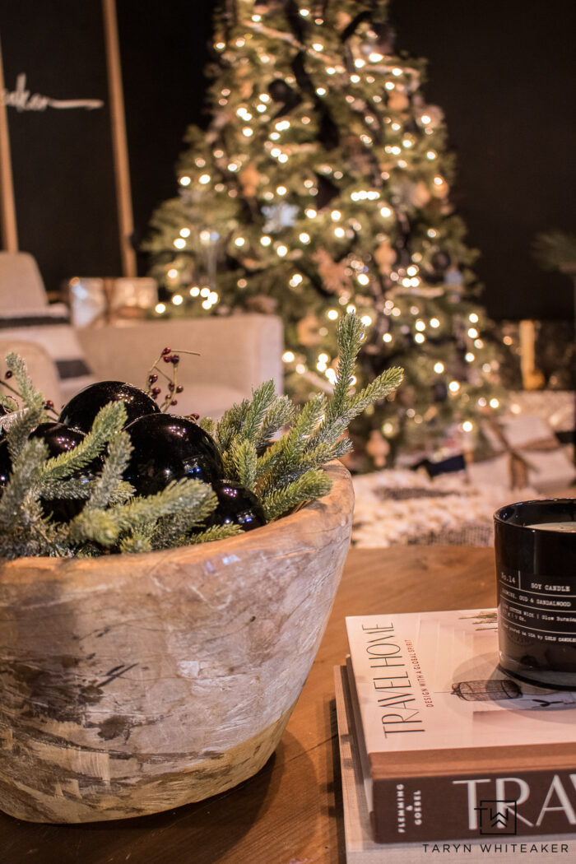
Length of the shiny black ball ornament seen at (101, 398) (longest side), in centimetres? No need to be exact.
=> I'd say 8 centimetres.
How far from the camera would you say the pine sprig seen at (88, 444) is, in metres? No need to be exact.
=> Maybe 0.82 metres.
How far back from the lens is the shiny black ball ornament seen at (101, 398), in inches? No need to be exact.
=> I'd say 39 inches.
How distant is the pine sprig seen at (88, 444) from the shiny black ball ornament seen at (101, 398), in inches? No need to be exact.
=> About 7 inches apart.
